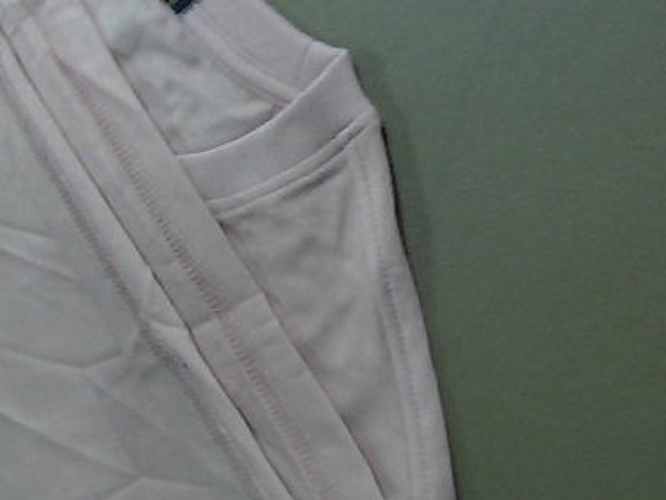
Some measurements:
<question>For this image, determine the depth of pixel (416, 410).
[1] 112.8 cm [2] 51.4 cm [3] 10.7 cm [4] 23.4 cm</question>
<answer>4</answer>
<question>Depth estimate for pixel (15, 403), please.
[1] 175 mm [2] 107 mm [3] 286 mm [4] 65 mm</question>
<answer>3</answer>
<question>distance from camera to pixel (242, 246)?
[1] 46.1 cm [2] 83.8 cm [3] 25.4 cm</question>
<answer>3</answer>
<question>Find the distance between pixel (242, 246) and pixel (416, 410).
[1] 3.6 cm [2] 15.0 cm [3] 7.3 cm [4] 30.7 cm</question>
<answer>3</answer>
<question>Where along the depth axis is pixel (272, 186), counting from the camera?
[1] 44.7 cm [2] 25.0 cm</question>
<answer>2</answer>
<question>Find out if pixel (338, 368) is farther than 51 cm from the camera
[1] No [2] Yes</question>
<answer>1</answer>
